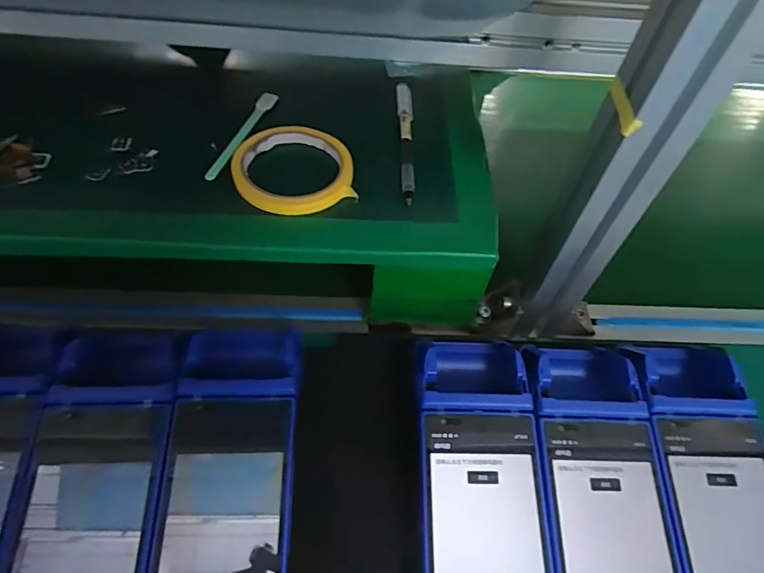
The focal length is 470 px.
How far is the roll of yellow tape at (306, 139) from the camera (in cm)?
36.4
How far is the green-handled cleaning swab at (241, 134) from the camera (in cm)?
39.0
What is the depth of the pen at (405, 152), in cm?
40.1
